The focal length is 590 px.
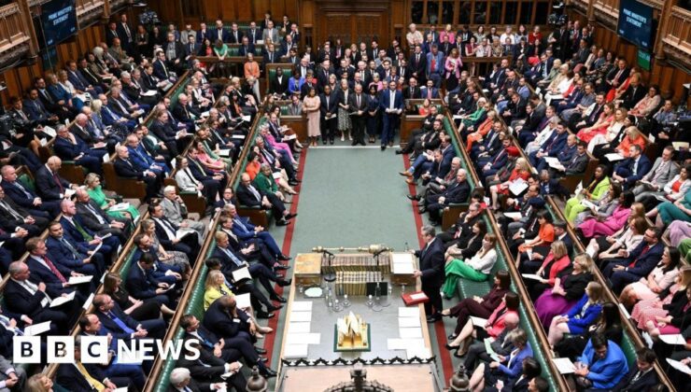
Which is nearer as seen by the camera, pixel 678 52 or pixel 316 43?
pixel 678 52

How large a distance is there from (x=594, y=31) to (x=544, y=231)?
1022 centimetres

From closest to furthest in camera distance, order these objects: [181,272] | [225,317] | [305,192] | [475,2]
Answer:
[225,317]
[181,272]
[305,192]
[475,2]

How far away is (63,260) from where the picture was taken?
6980 millimetres

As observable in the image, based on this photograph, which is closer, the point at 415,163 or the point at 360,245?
the point at 360,245

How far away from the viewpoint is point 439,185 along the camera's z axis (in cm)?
1009

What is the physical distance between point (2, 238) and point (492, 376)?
5.92 metres

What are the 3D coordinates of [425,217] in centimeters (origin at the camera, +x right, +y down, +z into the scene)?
(135, 36, 1000)

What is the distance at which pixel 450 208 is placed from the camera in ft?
30.6

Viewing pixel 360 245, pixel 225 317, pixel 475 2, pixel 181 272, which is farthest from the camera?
pixel 475 2

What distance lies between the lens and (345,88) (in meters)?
12.9

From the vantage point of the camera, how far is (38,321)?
6.18 metres

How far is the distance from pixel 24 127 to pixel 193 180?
295cm

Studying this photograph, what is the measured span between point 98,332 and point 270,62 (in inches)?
418

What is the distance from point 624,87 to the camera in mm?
12227

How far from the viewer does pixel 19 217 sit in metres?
7.71

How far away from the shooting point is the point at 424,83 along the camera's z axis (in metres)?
15.2

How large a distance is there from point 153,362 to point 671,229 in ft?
20.1

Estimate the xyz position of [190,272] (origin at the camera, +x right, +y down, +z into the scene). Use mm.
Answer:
(-1911, 941, 7309)

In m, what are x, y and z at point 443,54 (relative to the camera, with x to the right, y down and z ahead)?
(2.50, -3.63, 15.15)

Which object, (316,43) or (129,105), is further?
(316,43)

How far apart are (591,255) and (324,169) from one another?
230 inches

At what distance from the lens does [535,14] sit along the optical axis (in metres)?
17.4
